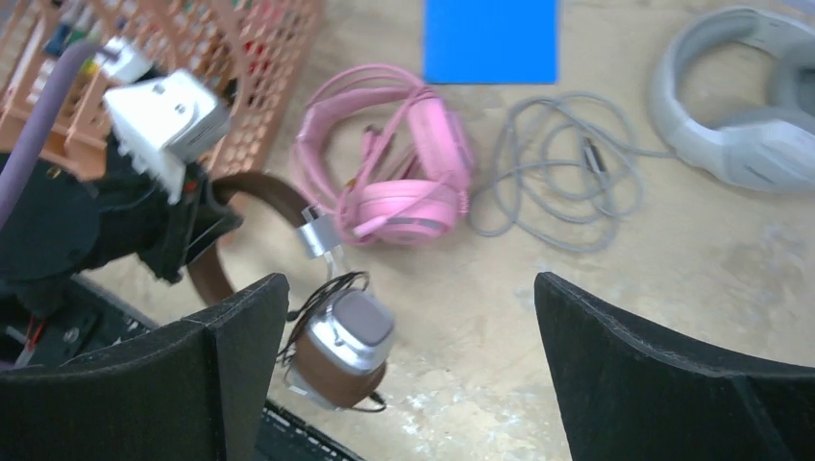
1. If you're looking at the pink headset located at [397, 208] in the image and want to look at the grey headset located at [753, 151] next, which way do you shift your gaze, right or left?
Right.
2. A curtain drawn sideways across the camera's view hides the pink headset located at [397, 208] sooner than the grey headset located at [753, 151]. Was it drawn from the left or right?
Left.
